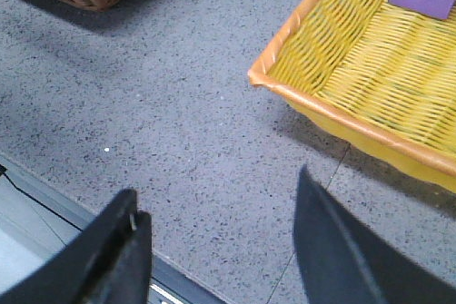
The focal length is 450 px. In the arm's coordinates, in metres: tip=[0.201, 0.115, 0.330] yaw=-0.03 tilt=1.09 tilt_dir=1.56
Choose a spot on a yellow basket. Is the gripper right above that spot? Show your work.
Yellow basket: at (401, 83)
Spot straight below the gripper: below the image
Error right in the image ≈ 0.153 m
Error up in the image ≈ 0.221 m
Image right, in the arm's axes = (cos(yaw), sin(yaw)) = (cos(-0.03), sin(-0.03)) = (1.000, -0.030)
Image up, in the arm's axes = (-sin(yaw), cos(yaw)) = (0.030, 1.000)
Move = error right × image right + error up × image up = 0.153 × (1.000, -0.030) + 0.221 × (0.030, 1.000) = (0.160, 0.216) m
Goal = tip + move = (0.201, 0.115) + (0.160, 0.216) = (0.361, 0.331) m
Distance to move = √(0.160² + 0.216²) = 0.269 m
Lined up (within 0.02 m)? 0.269 ≥ 0.02, so no
